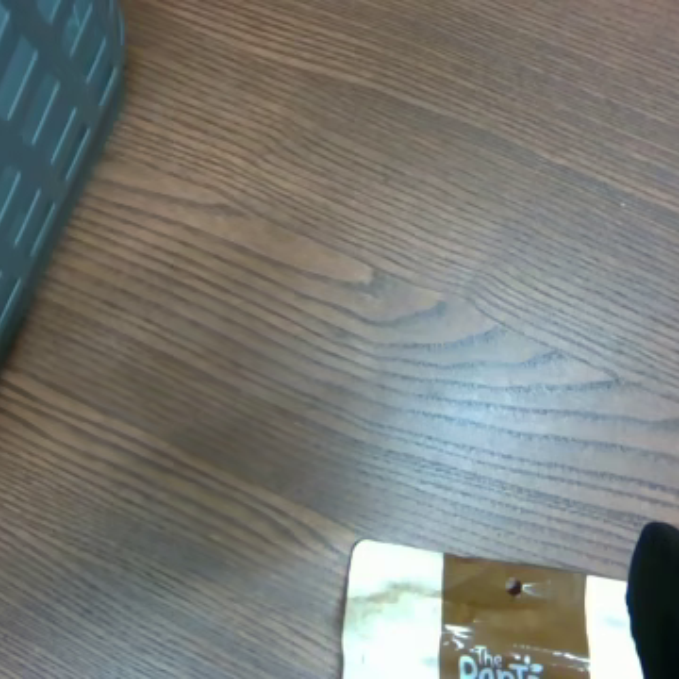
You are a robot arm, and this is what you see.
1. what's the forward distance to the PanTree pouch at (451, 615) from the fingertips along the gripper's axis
0.126 m
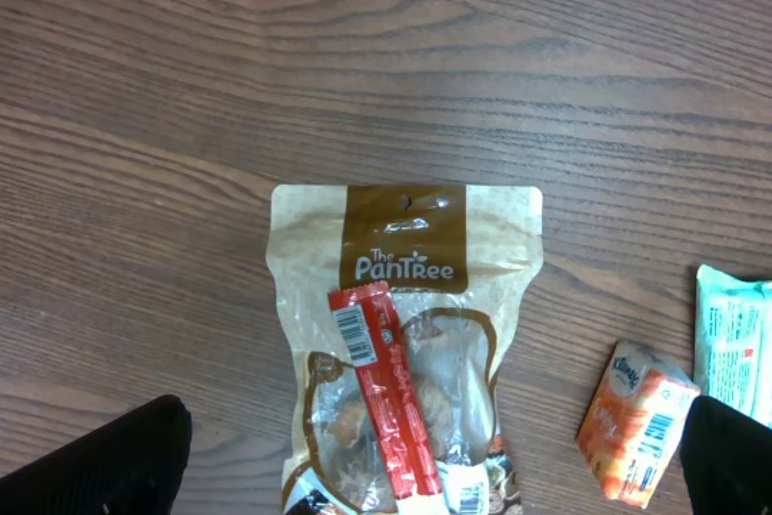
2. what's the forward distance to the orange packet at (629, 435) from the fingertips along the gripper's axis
0.107 m
